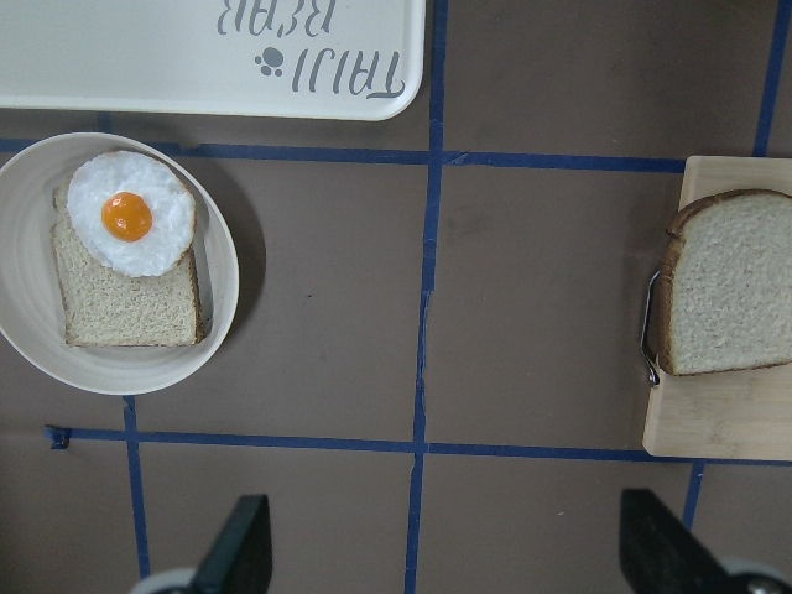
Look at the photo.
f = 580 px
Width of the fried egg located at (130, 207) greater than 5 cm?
yes

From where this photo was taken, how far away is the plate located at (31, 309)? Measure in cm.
About 45.0 cm from the camera.

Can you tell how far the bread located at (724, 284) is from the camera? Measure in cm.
It's about 41.9 cm away.

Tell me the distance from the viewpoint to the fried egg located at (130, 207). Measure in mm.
Approximately 408 mm.

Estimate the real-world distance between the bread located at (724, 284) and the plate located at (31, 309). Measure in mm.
About 527 mm apart.

